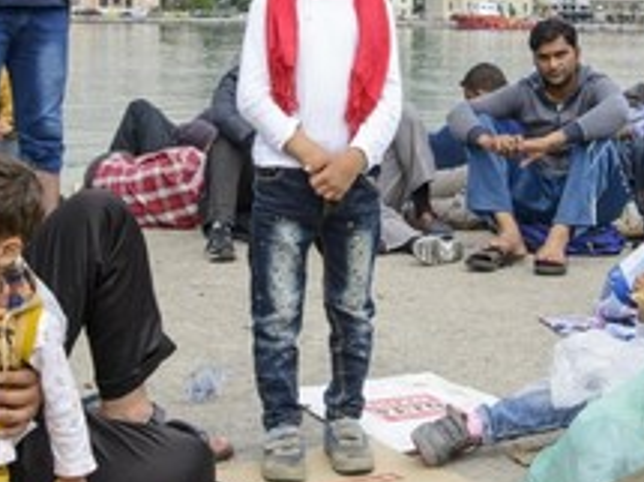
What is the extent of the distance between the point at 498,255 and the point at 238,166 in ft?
4.87

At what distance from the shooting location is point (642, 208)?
7262 mm

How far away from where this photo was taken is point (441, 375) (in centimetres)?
471

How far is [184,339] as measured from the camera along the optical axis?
5.12 meters

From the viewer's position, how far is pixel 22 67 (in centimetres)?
505

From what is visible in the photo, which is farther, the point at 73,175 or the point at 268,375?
the point at 73,175

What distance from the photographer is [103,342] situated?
10.6ft

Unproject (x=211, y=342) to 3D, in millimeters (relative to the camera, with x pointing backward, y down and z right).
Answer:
(-5079, 386, -425)

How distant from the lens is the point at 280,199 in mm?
3545

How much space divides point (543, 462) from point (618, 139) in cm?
375

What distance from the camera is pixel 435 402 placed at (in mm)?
4287

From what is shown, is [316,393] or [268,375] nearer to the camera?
[268,375]

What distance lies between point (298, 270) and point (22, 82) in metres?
1.98

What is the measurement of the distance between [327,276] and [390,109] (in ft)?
1.70

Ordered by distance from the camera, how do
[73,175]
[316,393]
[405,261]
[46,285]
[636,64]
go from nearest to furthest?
[46,285]
[316,393]
[405,261]
[73,175]
[636,64]

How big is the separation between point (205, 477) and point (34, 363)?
59 centimetres

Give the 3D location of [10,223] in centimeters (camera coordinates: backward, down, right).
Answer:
(-261, -4, -62)

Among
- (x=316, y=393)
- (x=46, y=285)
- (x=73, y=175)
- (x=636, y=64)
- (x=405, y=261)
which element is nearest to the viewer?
(x=46, y=285)

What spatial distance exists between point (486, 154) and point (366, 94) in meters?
3.56

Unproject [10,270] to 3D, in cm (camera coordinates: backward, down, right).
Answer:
(-280, 6, -66)

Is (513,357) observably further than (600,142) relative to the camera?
No

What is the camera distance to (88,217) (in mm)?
3100

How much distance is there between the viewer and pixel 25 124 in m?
5.03
